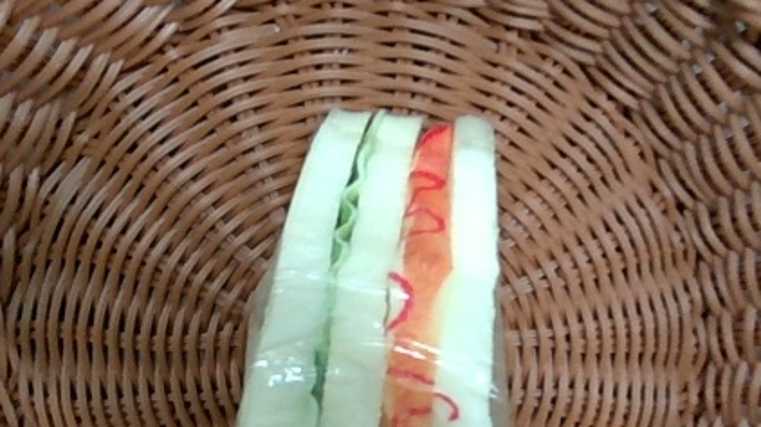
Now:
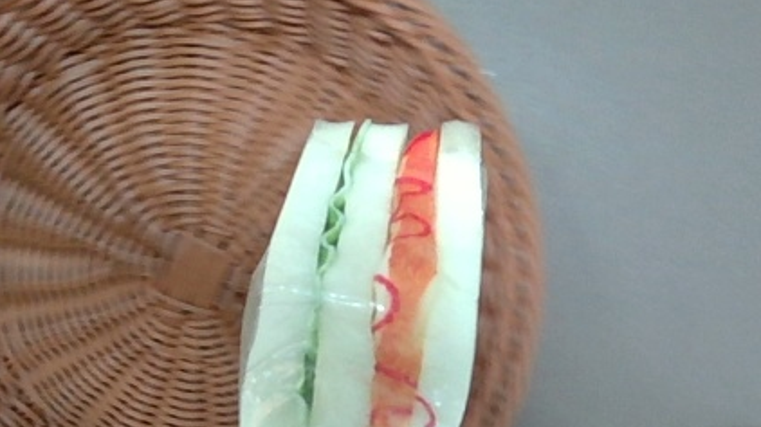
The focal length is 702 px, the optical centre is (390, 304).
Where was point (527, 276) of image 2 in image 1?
out of view
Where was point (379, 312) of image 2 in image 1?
moved
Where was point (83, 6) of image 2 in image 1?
out of view
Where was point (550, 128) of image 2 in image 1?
out of view
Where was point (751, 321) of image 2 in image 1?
out of view
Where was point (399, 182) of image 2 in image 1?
moved
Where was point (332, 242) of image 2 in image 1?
moved
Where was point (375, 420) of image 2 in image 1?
moved
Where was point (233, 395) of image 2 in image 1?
out of view
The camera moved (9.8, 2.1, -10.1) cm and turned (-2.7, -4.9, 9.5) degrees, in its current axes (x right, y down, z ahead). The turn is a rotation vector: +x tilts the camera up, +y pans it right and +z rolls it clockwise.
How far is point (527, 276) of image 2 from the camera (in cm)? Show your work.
In image 1: out of view, so can't triangulate
Estimated depth ≈ 27.2 cm
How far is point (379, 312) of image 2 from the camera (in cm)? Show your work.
In image 1: it moved, so can't triangulate
Estimated depth ≈ 15.6 cm
